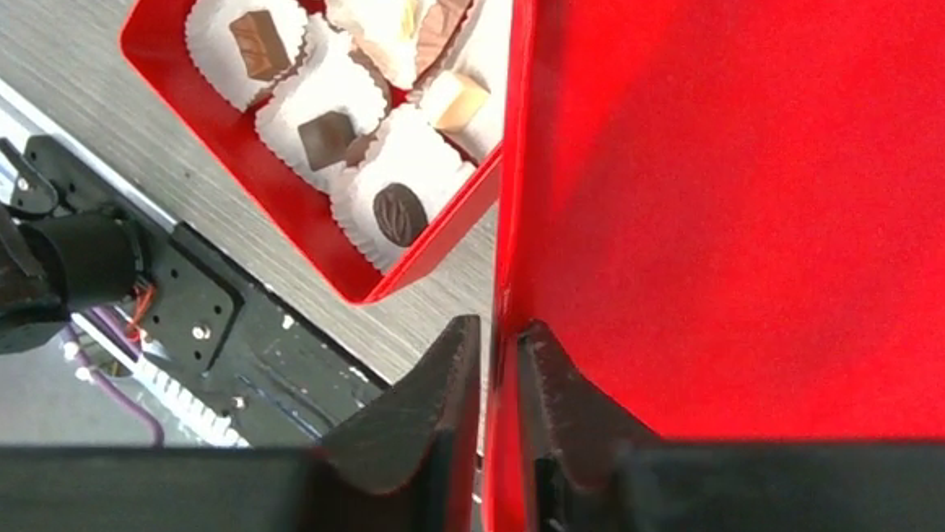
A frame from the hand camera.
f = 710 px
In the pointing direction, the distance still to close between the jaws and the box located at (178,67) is 9.8 in.
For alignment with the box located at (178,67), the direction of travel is left.
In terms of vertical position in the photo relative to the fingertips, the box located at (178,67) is further up.
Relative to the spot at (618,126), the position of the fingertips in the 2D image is lower.
